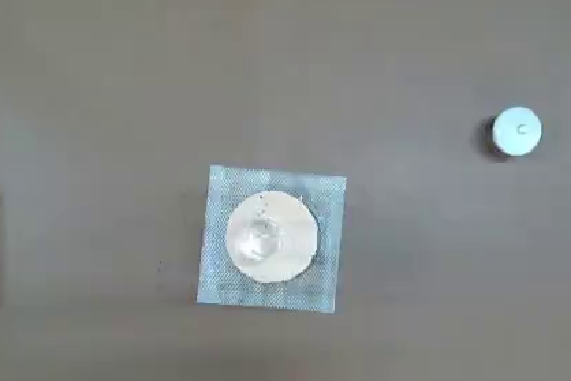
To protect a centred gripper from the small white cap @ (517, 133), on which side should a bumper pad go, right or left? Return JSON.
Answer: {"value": "right"}
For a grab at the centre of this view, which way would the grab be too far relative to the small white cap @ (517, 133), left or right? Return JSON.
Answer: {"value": "left"}
